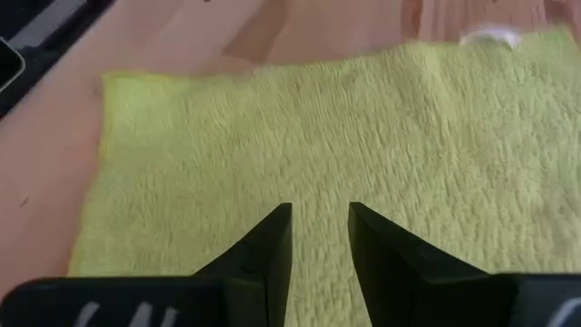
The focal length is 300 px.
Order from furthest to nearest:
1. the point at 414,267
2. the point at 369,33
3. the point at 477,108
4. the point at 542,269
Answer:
the point at 369,33 > the point at 477,108 > the point at 542,269 > the point at 414,267

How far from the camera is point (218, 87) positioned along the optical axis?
0.592ft

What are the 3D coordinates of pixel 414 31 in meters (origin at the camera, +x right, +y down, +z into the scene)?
(0.086, -0.094, 0.206)

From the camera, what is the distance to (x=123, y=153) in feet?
0.52

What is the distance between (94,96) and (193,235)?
0.11m

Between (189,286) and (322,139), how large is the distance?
0.13 metres

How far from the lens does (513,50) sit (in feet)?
0.65

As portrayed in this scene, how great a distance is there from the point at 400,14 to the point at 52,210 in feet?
0.81

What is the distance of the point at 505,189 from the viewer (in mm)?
150

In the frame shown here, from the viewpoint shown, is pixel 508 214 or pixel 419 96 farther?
pixel 419 96

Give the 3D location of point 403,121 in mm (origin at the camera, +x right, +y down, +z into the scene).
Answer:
(64, -25, 169)

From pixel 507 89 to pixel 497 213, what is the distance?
0.09 m

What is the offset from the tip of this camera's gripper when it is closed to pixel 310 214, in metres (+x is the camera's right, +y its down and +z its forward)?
(-0.001, 0.006, 0.034)

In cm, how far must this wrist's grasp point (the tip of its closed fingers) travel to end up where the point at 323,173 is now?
4.7

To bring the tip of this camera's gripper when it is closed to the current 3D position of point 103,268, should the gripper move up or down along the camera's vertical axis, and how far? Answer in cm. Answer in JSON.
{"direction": "down", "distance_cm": 2.8}

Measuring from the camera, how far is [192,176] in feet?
0.50

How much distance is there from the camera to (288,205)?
10.4 centimetres

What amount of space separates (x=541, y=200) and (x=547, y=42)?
0.415 ft

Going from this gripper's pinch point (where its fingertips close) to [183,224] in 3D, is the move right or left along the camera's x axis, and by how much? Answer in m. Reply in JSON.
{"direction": "left", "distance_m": 0.062}

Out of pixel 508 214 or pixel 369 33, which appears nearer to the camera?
pixel 508 214

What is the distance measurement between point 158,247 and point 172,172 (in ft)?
0.13

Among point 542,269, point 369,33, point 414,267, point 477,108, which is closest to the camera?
point 414,267

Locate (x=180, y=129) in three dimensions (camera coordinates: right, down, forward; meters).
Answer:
(-0.063, -0.020, 0.166)

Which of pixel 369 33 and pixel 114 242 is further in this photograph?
pixel 369 33

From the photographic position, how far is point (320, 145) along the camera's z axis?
16.1 cm

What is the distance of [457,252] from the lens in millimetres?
135

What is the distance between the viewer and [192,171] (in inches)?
6.05
